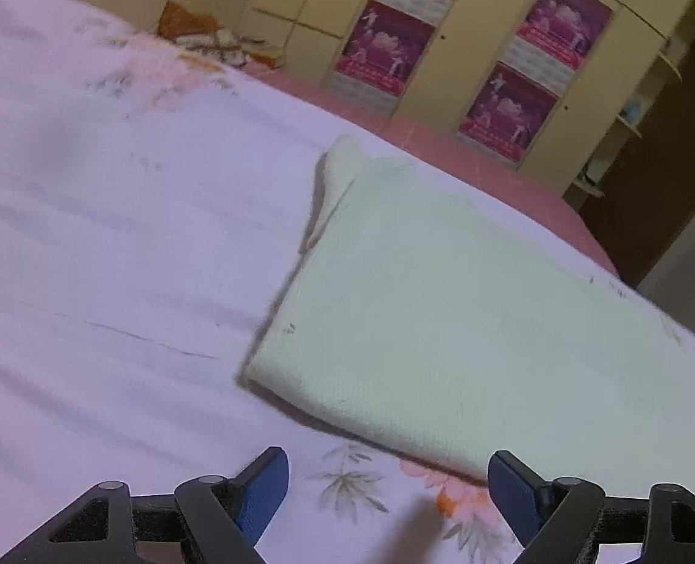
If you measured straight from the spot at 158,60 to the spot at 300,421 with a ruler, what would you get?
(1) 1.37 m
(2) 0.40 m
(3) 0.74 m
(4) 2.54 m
2
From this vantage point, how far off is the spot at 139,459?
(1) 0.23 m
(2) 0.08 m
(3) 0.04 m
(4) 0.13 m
4
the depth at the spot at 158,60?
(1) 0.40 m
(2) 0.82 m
1
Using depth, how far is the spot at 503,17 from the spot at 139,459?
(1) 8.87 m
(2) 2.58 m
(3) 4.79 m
2
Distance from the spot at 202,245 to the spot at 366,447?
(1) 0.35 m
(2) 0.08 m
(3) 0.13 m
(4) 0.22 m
3
